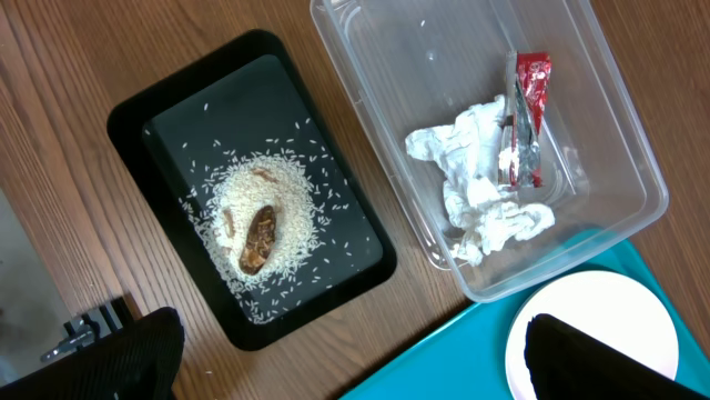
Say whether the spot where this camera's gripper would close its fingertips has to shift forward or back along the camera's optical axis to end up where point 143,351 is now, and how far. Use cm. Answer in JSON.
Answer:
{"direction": "back", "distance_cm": 1.7}

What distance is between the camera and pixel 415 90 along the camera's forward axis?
37.8 centimetres

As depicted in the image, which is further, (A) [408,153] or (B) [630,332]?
(B) [630,332]

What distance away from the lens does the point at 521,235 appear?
33.9cm

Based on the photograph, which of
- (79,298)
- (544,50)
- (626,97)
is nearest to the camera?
(626,97)

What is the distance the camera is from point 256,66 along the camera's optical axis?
0.37 m

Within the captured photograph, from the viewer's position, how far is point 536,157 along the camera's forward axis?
1.102 feet

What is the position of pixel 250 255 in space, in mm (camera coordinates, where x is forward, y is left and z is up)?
(365, 108, -54)

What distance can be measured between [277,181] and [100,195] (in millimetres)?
186

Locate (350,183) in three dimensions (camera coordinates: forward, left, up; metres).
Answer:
(0.382, 0.007, 0.018)

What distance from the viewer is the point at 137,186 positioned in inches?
13.56

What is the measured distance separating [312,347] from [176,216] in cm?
20.1

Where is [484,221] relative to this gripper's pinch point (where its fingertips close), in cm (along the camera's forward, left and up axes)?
(23.6, -11.9, 1.5)

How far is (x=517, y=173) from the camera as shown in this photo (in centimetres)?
33.4

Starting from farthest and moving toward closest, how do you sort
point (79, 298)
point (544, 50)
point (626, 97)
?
point (79, 298) > point (544, 50) > point (626, 97)

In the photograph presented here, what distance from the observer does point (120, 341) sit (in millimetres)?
72

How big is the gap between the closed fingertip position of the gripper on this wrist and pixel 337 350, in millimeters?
329

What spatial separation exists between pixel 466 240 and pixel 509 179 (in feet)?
0.23

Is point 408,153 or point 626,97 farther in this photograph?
point 408,153

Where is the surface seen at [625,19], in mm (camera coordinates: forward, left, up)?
(386, -291, 196)

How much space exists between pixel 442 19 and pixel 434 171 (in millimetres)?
158

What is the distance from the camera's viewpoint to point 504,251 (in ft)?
1.29

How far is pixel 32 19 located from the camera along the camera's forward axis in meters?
0.36

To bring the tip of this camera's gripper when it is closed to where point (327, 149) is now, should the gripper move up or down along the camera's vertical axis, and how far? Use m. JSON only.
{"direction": "up", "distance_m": 0.088}

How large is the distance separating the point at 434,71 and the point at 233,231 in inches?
10.53

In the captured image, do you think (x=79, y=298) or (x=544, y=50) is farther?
(x=79, y=298)

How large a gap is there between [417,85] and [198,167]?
0.24 m
